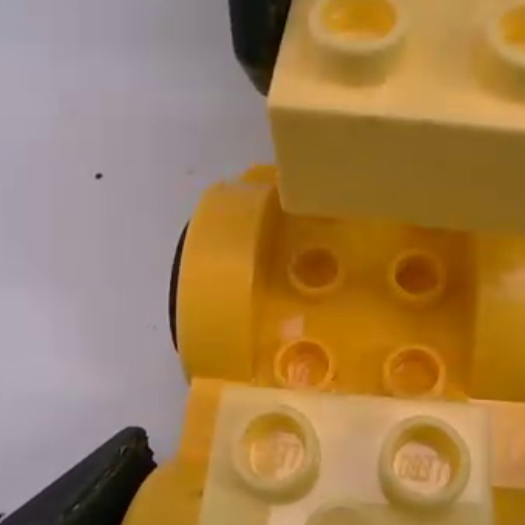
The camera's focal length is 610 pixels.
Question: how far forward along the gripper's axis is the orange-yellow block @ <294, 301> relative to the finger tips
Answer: 1.1 centimetres

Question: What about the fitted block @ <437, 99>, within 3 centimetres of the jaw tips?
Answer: No

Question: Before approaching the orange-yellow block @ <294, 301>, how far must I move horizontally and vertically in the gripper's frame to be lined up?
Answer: Left: 0.7 centimetres, up: 2.3 centimetres

